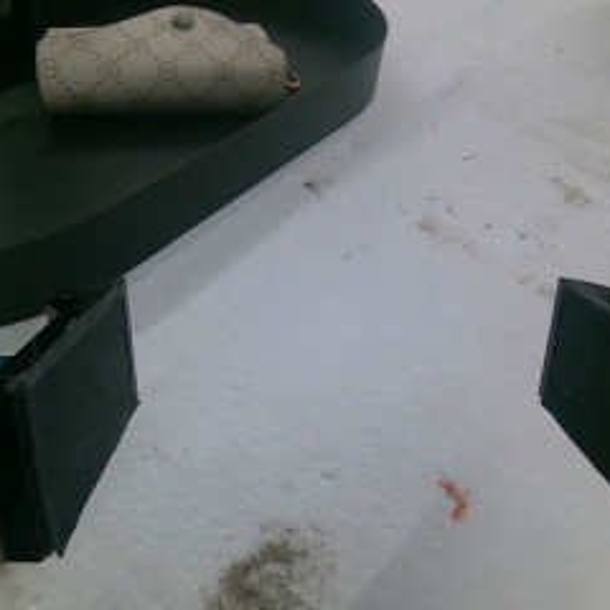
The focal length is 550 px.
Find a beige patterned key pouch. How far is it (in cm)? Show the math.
Location: (176, 59)
Opposite edges: (36, 60), (285, 57)
Size in the image = √((285 - 36)² + (60 - 57)²) = 249 px
True size ≈ 10.6 cm
Distance from the camera = focal length × true size / size in the image = 550 × 10.6 / 249 = 23.4 cm
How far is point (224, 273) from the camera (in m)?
0.196
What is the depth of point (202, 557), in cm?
13.2
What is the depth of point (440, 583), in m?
0.133
